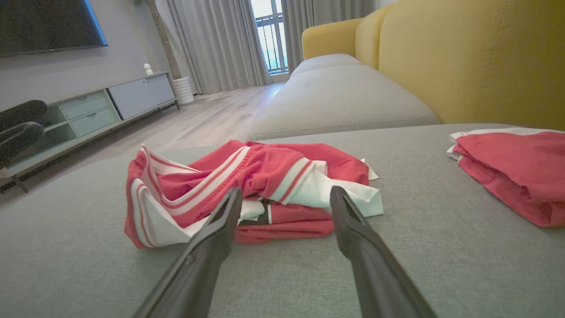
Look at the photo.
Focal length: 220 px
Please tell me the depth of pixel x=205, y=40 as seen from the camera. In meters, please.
3.445m
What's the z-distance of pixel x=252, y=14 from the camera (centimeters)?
318.3cm
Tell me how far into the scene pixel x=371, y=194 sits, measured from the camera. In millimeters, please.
210mm
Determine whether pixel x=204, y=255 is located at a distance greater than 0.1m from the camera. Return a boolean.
false
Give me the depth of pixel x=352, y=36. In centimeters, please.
229.8cm
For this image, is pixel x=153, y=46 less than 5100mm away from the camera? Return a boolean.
true
